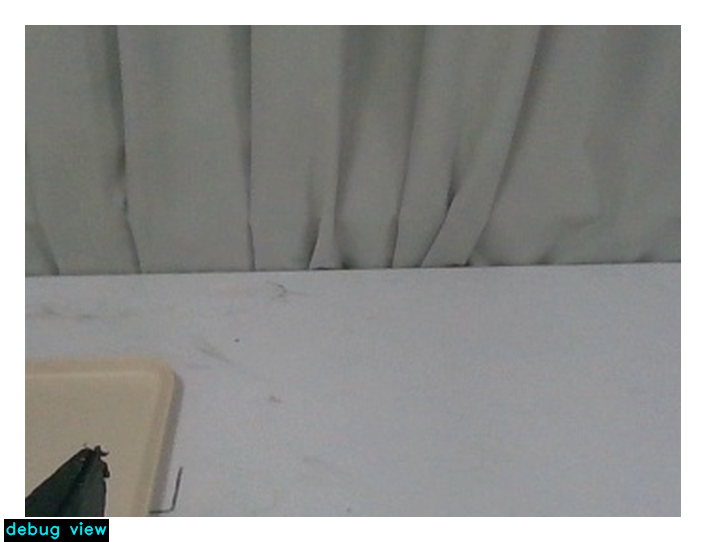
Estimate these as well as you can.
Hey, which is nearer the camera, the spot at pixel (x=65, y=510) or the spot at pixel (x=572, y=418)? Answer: The spot at pixel (x=65, y=510)
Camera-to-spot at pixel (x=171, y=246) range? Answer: 25.3 inches
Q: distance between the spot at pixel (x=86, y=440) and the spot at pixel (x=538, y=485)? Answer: 11.3 inches
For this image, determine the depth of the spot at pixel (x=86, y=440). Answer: 18.7 inches
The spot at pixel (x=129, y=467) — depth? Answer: 17.9 inches
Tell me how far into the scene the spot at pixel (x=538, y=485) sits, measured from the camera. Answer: 18.0 inches
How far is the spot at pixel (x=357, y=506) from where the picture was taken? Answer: 17.2 inches
